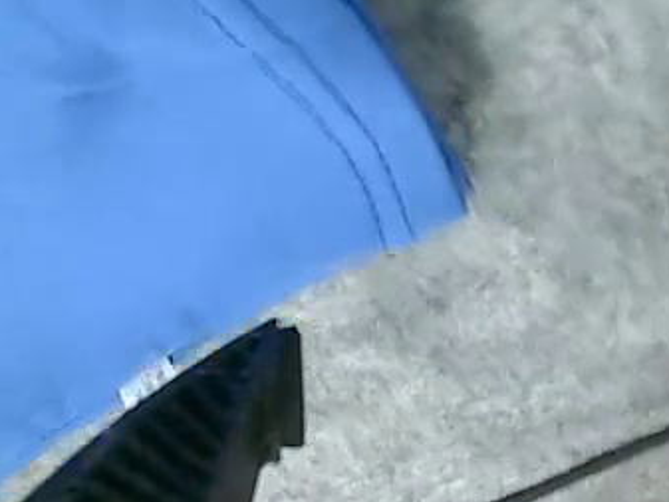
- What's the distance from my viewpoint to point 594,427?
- 20.8 centimeters
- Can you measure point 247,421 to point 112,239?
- 8.2 centimeters
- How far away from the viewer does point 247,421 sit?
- 11.2 centimeters
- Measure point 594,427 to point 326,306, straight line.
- 7.0 centimeters
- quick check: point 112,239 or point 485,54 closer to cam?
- point 485,54
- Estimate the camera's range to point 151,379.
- 20.5 centimeters
